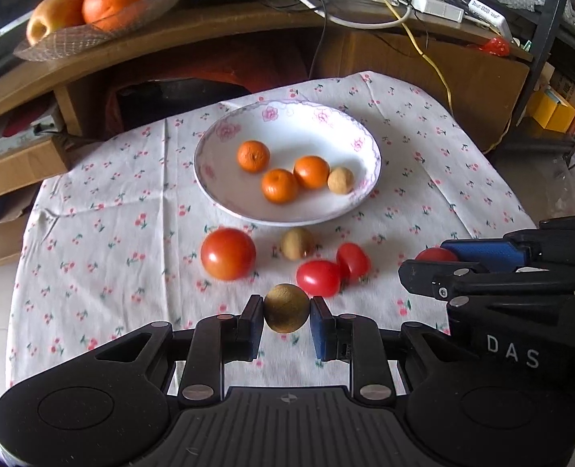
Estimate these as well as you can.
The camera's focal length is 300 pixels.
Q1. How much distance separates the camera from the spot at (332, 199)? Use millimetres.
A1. 280 mm.

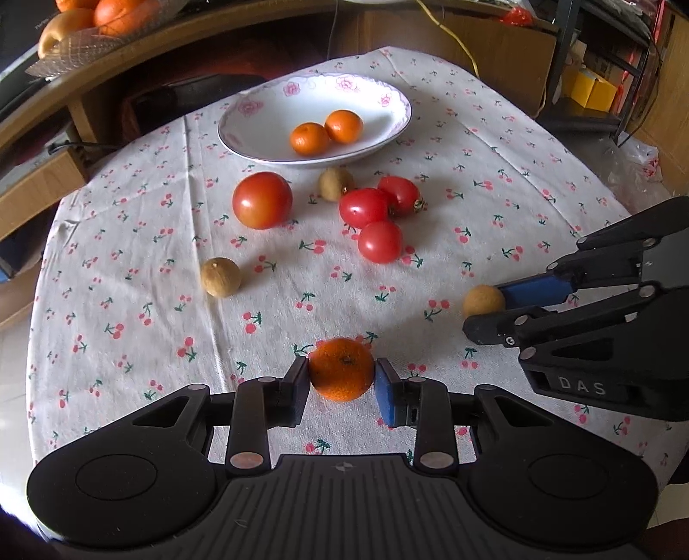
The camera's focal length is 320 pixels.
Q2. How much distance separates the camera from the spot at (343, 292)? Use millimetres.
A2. 204 mm.

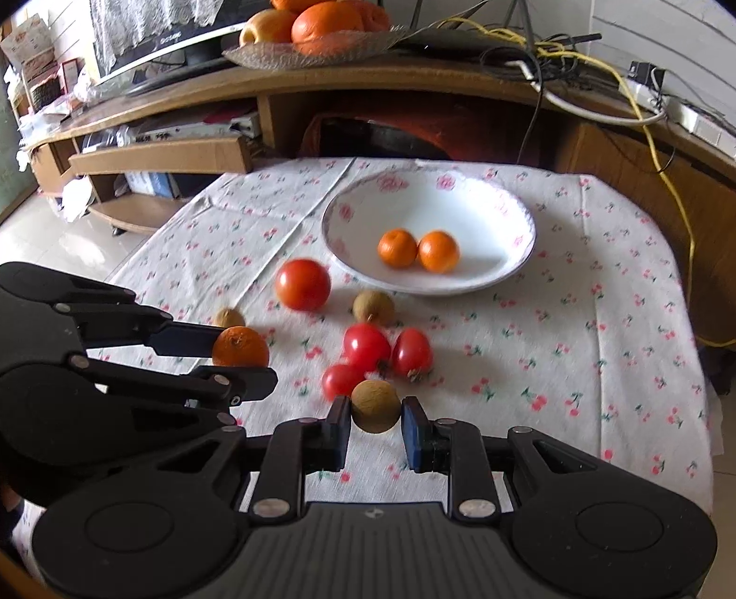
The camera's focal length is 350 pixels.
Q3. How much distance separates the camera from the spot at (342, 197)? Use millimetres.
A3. 326 mm.

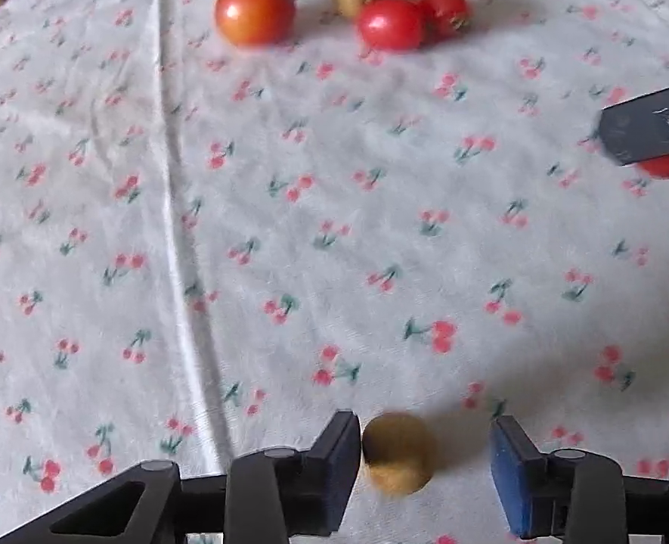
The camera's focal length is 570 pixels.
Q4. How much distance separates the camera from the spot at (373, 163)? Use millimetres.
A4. 243 mm.

